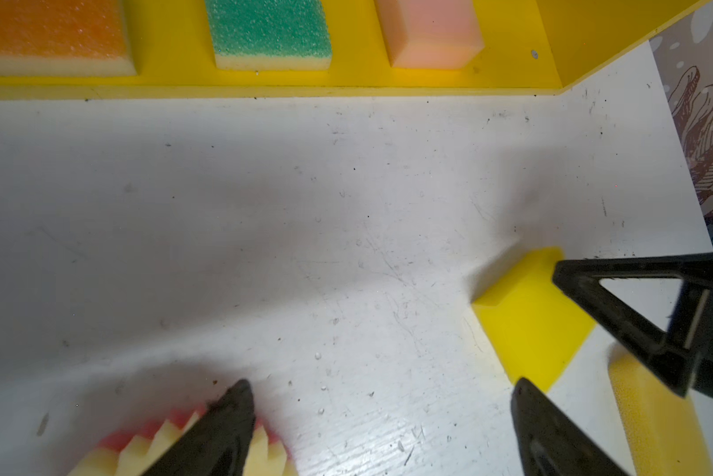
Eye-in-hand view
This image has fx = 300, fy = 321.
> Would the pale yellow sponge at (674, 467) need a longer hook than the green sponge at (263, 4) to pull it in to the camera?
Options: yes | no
yes
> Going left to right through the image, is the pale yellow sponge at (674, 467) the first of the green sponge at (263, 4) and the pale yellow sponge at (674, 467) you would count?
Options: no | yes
no
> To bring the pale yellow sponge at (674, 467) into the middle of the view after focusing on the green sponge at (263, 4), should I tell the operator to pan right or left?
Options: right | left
right
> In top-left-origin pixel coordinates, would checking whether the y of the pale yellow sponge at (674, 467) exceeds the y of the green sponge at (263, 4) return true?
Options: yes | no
yes
